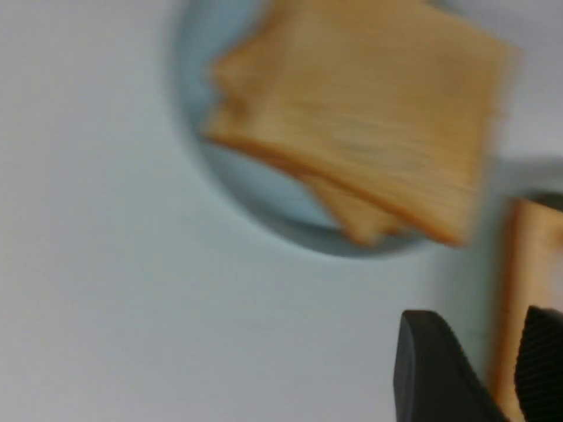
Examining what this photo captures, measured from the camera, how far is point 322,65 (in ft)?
0.919

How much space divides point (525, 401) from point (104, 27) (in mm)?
274

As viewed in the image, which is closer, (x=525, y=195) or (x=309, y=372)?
(x=309, y=372)

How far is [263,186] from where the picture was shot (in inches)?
11.56

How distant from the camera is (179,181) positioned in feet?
0.943

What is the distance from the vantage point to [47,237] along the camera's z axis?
0.878ft

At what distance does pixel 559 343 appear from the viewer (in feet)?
0.336

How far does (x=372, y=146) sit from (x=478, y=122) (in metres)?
0.065

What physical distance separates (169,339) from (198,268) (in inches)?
1.56

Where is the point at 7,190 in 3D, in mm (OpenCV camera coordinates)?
(-138, -10, 267)

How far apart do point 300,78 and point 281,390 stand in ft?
0.540

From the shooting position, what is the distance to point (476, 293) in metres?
0.311

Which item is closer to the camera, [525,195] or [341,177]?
[341,177]

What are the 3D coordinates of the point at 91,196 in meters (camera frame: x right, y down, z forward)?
(-0.099, -0.008, 0.276)

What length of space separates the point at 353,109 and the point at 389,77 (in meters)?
0.028

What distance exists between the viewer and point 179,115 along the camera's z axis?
0.966 feet

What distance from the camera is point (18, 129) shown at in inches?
10.78

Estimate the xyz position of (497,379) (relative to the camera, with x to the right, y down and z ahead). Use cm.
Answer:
(11.8, 9.2, 29.1)

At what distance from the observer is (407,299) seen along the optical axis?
0.305 metres

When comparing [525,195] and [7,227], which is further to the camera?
[525,195]
